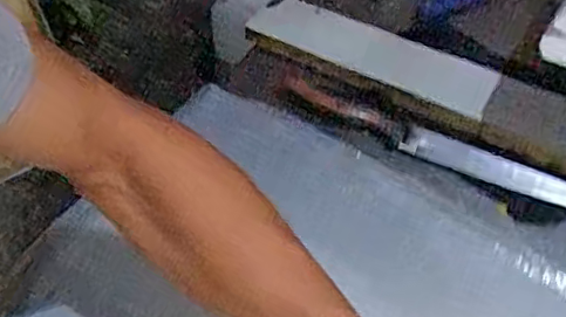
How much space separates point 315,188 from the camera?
62.2cm

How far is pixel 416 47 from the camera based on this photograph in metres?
0.693

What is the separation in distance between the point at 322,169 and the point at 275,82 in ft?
0.347

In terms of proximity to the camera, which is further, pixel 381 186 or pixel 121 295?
pixel 381 186

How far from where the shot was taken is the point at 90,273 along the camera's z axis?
51.9 centimetres

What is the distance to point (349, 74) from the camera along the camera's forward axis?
656 millimetres

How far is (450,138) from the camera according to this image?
62.0 centimetres

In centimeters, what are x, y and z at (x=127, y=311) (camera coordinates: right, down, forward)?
(-12.0, 11.8, 51.3)

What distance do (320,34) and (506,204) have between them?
0.286 metres

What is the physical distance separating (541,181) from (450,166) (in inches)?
3.15

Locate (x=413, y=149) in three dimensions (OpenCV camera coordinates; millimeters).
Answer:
(119, -9, 616)

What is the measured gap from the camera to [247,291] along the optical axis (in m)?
0.351

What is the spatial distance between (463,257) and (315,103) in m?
0.202

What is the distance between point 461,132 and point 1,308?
415mm

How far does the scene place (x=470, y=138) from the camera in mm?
619

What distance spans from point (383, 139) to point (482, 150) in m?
0.090

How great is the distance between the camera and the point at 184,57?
694 mm

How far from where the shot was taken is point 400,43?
697 mm

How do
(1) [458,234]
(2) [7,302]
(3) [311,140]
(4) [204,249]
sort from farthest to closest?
(3) [311,140] > (1) [458,234] > (2) [7,302] > (4) [204,249]

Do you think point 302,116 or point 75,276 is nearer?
point 75,276

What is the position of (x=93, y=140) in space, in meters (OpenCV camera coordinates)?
(-0.101, -0.009, 0.355)

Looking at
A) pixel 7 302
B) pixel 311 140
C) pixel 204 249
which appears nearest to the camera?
pixel 204 249
